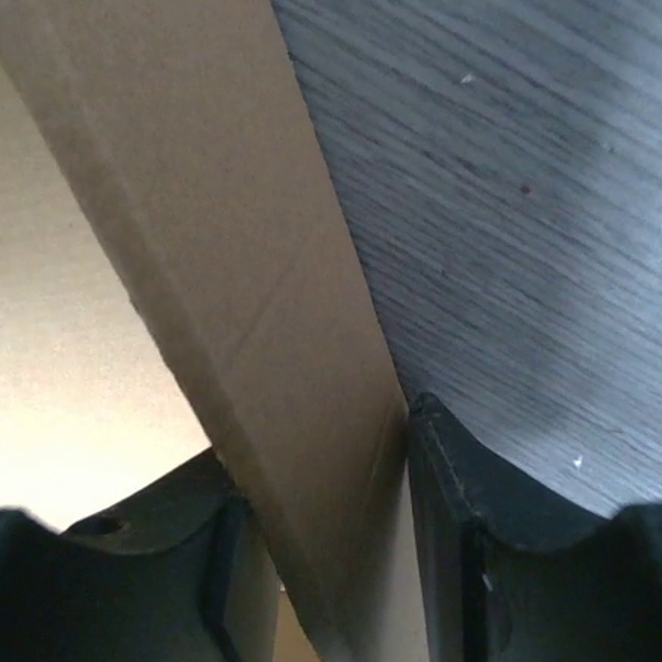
end effector lateral offset to the cardboard at [135, 37] (cm) = 2.3 to the left
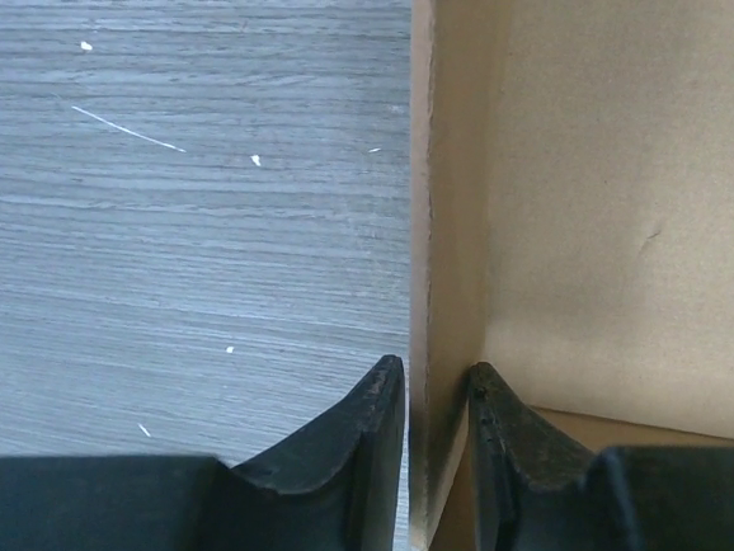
end effector lateral offset to the box at [697, 161] (cm) = 6.4 to the right
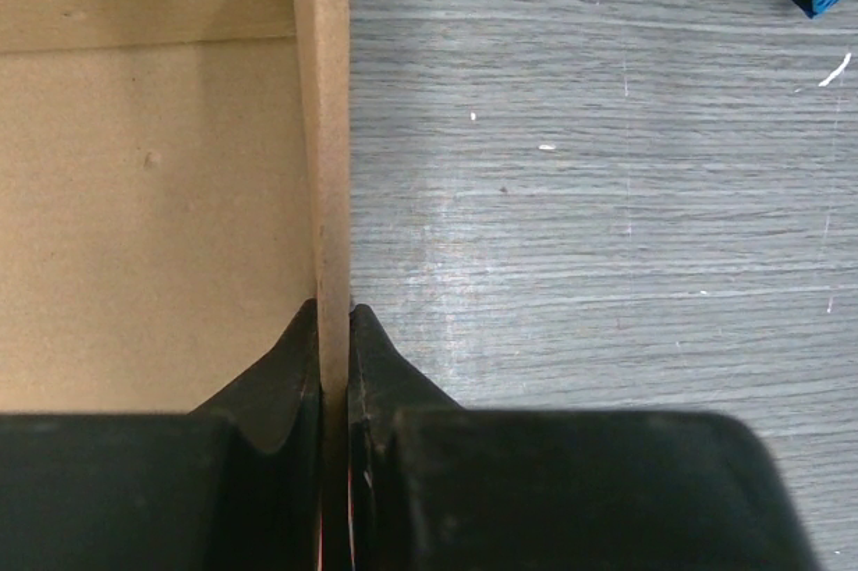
end effector lateral offset to the plain brown corrugated cardboard box at [52, 80] (cm) = 6.3 to the left
